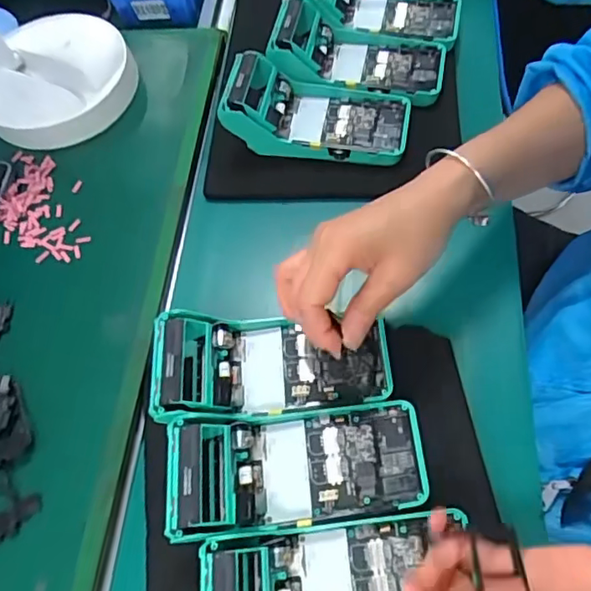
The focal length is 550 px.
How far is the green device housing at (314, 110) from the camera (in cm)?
50.5
